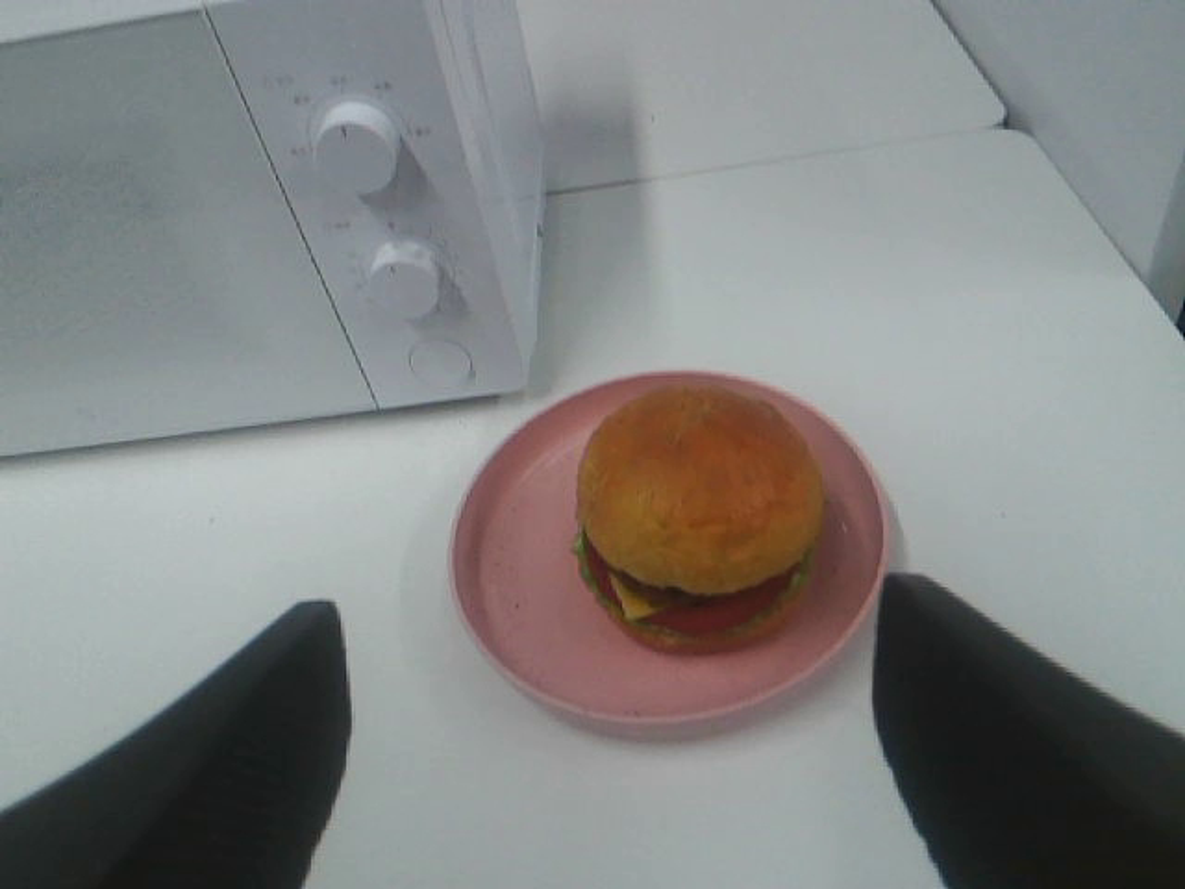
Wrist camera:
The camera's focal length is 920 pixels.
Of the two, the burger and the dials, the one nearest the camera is the burger.
